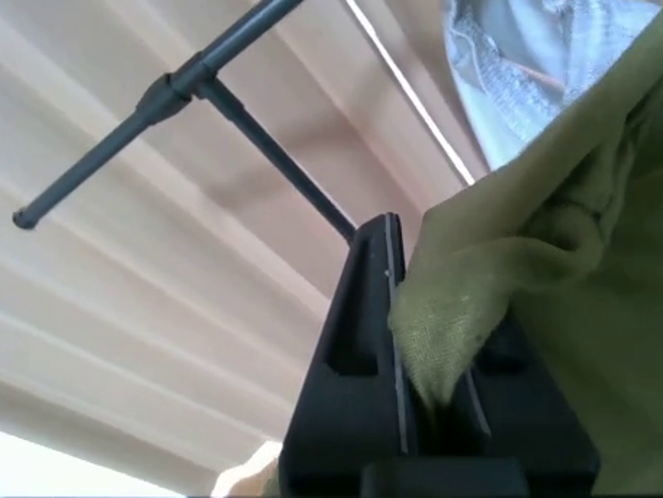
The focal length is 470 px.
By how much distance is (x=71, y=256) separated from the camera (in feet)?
2.936

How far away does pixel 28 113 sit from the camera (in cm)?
71.7

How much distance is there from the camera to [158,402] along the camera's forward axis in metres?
1.236

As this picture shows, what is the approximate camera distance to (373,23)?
63.9 centimetres

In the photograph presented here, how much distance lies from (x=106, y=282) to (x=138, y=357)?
24.7cm

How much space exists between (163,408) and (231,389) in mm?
190

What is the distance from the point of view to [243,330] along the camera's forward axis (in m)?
1.065

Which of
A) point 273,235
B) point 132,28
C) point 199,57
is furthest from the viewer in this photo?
point 273,235

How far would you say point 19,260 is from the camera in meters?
0.893

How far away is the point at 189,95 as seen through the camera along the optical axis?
1.549ft

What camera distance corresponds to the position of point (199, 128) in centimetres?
72.8

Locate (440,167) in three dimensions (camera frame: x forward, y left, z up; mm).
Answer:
(818, -194, 144)

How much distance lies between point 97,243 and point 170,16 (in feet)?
1.426

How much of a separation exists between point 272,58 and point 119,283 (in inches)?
21.35

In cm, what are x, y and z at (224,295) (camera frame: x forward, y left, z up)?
(98.5, 21.6, -9.5)

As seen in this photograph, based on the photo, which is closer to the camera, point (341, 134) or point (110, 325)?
point (341, 134)

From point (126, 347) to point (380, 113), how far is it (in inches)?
29.93

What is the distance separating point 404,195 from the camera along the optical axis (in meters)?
0.860

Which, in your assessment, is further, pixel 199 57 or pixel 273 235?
pixel 273 235

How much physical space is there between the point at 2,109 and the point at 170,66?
0.838 ft

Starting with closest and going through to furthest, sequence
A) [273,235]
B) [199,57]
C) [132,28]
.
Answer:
[199,57]
[132,28]
[273,235]

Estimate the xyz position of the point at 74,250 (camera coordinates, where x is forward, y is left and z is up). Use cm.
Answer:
(88.8, 45.8, -0.3)

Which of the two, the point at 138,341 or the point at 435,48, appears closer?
the point at 435,48
